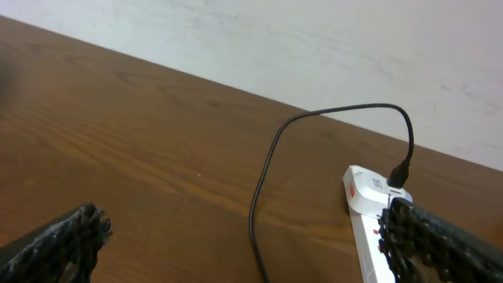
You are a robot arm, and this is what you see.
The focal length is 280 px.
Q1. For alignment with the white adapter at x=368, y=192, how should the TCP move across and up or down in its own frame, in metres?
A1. 0.150 metres to the right / 0.136 metres down

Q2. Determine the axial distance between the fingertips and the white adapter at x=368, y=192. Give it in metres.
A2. around 0.193 metres

